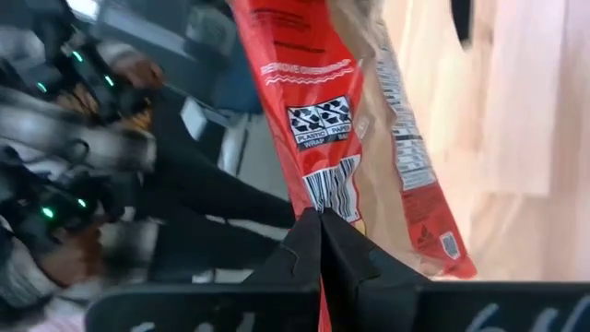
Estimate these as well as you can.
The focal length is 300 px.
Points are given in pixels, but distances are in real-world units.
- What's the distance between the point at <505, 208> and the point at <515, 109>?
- Looks like 8 cm.
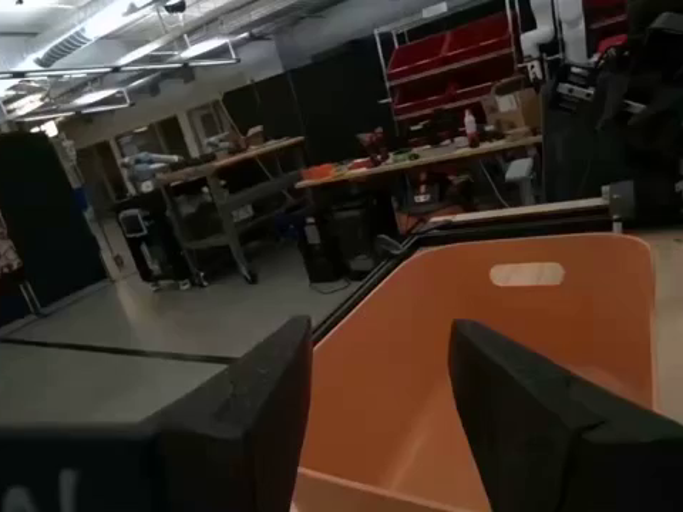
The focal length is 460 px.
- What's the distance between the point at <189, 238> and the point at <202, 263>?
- Looks like 26 cm.
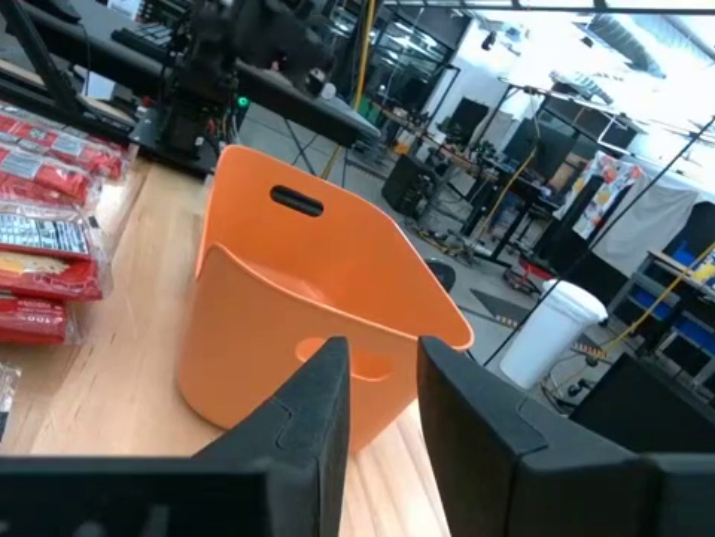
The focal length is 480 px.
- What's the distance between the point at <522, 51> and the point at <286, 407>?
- Looks like 589 cm.
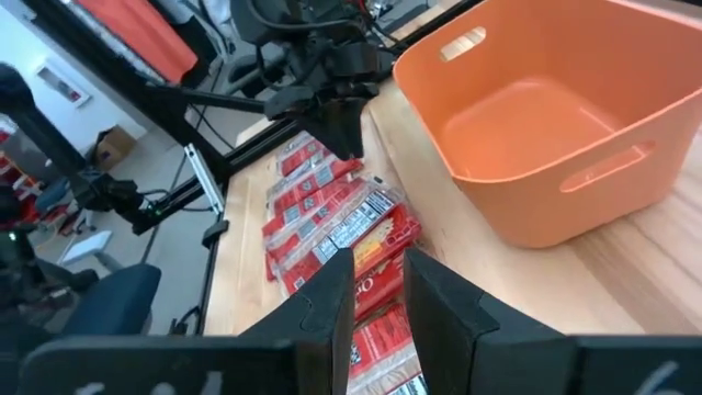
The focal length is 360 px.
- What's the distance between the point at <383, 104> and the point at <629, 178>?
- Looks like 44 cm.
